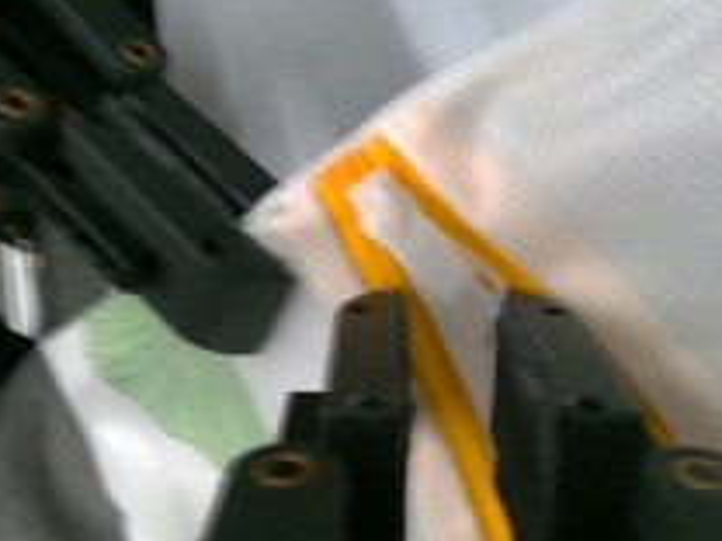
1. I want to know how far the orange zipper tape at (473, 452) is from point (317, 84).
approx. 11.1 centimetres
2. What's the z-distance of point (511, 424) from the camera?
approx. 9.1 centimetres
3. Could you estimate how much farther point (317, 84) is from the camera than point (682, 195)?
approx. 7.7 centimetres
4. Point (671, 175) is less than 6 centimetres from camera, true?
no
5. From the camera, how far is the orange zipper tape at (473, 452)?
approx. 11.8 centimetres
